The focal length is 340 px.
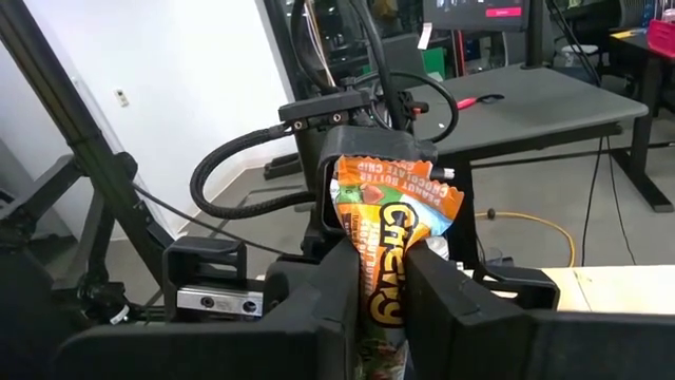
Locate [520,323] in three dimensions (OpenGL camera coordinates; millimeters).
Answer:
(22, -16, -41)

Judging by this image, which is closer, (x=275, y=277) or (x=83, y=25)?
(x=275, y=277)

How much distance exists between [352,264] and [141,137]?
10.671 feet

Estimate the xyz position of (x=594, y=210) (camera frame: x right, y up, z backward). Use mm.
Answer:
(1521, -117, -2053)

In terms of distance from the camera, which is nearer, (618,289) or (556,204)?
(618,289)

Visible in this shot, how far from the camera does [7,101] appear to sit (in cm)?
245.6

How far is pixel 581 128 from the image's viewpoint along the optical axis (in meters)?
0.72

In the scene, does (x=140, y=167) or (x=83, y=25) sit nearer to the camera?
(x=83, y=25)

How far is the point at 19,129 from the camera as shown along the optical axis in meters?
2.55

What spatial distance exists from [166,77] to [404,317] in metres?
3.51

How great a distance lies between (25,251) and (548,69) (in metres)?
1.45

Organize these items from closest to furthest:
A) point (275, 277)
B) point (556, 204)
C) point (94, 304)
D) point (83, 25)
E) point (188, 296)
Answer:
point (275, 277) → point (188, 296) → point (94, 304) → point (556, 204) → point (83, 25)

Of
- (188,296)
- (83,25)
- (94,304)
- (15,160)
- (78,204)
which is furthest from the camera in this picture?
(78,204)

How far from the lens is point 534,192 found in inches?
92.82

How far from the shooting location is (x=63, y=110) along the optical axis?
1.332 ft

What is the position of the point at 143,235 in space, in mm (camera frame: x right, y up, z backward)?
(-286, -64, -488)

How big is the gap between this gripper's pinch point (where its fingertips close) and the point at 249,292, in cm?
9.4

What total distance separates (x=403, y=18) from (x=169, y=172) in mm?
2565

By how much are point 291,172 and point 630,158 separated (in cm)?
293.8

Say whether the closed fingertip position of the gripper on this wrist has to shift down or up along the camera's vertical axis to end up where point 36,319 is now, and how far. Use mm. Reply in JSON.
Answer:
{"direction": "down", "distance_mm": 186}

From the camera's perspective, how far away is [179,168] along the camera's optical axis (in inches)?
126.48

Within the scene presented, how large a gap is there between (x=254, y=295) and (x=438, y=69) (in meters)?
3.48

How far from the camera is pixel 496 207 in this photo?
7.653 ft

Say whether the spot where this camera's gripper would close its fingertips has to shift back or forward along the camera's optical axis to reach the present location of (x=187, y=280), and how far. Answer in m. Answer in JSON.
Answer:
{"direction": "forward", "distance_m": 0.068}

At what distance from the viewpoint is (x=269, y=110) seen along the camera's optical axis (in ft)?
11.94

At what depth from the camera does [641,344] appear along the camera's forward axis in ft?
0.12

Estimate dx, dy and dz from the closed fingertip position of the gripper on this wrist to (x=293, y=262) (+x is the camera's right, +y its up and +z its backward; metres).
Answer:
(-0.033, -0.014, -0.048)
